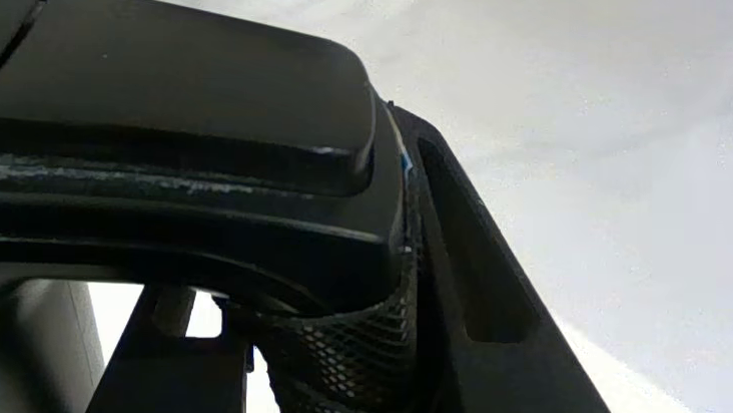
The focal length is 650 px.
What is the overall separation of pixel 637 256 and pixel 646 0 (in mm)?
95

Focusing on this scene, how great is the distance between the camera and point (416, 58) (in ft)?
0.953

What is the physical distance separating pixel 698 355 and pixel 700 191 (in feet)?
0.230

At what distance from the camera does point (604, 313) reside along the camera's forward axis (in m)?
0.285

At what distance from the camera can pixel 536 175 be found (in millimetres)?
274

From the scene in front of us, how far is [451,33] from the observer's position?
27.6 centimetres

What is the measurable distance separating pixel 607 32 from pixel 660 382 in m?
0.144

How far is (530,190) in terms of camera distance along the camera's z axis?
0.280 metres

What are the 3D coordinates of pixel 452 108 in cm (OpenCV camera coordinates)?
(3.6, -4.3, 28.8)

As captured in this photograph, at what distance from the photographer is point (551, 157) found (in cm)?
26.6

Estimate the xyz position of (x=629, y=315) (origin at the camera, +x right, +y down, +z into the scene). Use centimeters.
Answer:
(10.3, 4.3, 27.8)

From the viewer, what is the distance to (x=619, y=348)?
0.289m

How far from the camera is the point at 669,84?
227 mm

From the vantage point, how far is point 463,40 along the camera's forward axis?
0.899ft

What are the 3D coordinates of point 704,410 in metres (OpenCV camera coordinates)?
(0.130, 0.079, 0.278)

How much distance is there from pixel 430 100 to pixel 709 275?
0.124 metres

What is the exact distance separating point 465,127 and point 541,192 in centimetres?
4.1
